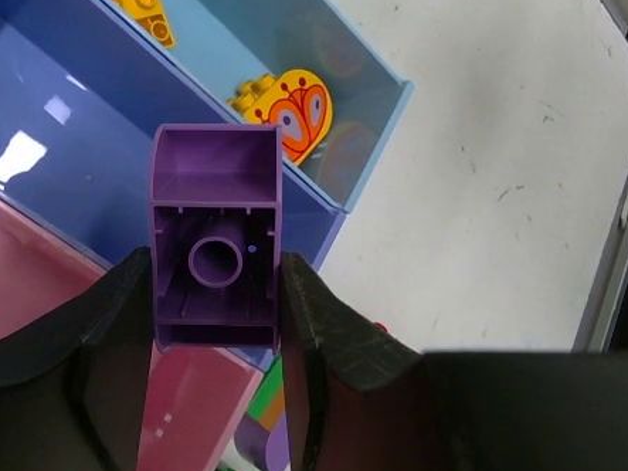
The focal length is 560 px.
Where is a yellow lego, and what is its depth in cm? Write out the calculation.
Position in the image: (296, 102)
Edge pixels: (259, 78), (324, 136)
Size in pixels = √((324 − 259)² + (136 − 78)²) = 87 px
Actual size ≈ 4.4 cm
Depth = focal length × actual size ÷ size in pixels = 560 × 4.4 ÷ 87 = 28.3 cm
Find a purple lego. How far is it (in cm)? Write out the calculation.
Position in the image: (214, 173)
Edge pixels: (216, 125), (216, 345)
Size in pixels = 345 − 125 = 220 px
Actual size ≈ 5.6 cm
Depth = focal length × actual size ÷ size in pixels = 560 × 5.6 ÷ 220 = 14.3 cm
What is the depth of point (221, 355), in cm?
22.8
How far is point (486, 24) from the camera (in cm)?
41.4
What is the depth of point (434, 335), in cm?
37.3
